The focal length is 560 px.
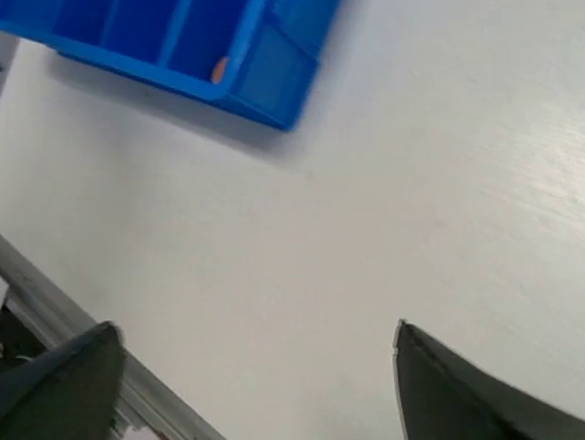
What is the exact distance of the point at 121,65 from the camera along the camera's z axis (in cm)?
41.2

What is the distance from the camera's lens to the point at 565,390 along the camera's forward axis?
0.957ft

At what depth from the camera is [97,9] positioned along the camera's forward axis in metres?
0.539

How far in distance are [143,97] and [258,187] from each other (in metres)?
0.170

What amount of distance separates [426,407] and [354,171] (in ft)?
0.922

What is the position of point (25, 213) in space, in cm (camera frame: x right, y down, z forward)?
(-29.0, -0.7, 60.5)

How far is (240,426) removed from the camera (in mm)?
400

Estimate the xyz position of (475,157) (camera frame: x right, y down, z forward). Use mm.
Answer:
(109, -37, 343)

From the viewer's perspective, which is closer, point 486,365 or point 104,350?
point 104,350

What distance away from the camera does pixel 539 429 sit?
0.255 feet

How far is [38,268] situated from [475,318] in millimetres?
448

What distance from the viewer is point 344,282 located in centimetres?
37.5

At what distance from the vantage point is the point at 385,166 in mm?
375

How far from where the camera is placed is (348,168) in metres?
0.390

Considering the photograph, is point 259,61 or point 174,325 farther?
point 174,325

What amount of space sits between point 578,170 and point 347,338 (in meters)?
0.169

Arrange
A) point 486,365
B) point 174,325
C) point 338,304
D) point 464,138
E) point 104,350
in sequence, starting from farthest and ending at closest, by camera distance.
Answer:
point 174,325 → point 338,304 → point 464,138 → point 486,365 → point 104,350

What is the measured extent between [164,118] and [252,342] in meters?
0.218

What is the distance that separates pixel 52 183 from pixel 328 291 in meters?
0.351

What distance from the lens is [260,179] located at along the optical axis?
430 millimetres

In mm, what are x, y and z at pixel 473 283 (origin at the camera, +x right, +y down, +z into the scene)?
(106, 38, 329)

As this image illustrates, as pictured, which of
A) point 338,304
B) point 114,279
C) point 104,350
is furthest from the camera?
point 114,279

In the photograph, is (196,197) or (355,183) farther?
(196,197)
